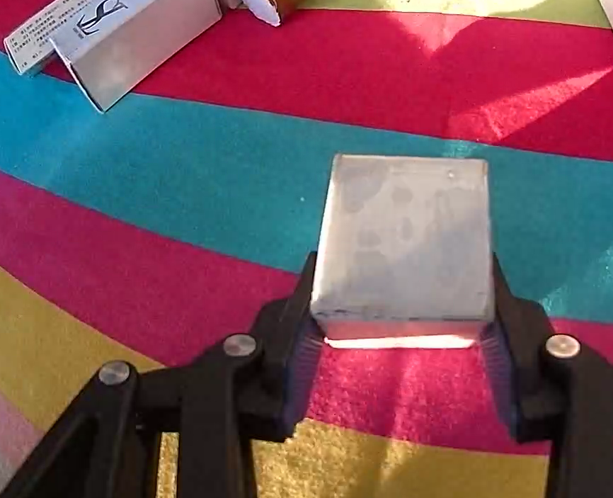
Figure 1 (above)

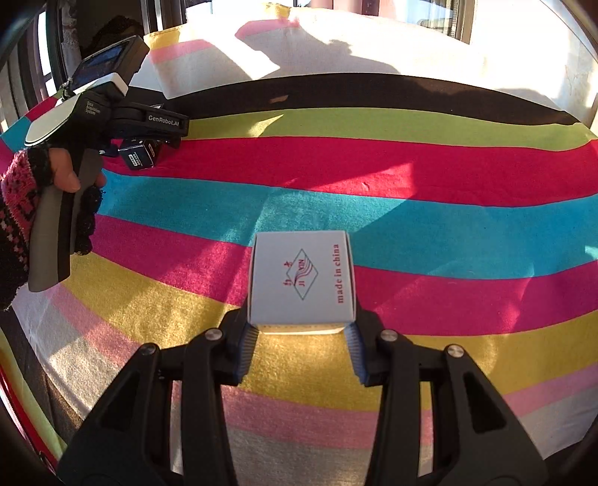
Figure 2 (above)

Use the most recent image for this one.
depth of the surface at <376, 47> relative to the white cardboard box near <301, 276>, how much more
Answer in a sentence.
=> The depth gap between the white cardboard box near <301, 276> and the farther surface at <376, 47> is 6.7 centimetres.
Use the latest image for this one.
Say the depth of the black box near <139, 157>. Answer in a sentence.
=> The black box near <139, 157> appears at a camera distance of 18.9 centimetres.
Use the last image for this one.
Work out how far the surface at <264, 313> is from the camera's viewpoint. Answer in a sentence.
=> Seen from the camera, the surface at <264, 313> lies at a depth of 8.5 centimetres.
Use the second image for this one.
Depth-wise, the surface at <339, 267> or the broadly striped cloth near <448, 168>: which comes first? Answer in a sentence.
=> Comparing the surface at <339, 267> and the broadly striped cloth near <448, 168>, the smaller distance from the camera belongs to the surface at <339, 267>.
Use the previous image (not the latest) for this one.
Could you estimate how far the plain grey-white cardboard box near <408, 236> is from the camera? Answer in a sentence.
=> The distance from the camera to the plain grey-white cardboard box near <408, 236> is 10.0 centimetres.
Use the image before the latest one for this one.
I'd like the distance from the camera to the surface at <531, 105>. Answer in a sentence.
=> The surface at <531, 105> is at a depth of 13.9 centimetres.
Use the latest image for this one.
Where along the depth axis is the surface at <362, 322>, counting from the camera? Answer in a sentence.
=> Along the camera's viewing axis, the surface at <362, 322> is 8.8 centimetres out.
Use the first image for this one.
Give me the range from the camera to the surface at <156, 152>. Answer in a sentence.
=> The depth of the surface at <156, 152> is 16.6 centimetres.
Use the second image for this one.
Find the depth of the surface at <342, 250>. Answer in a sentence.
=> The depth of the surface at <342, 250> is 9.6 centimetres.
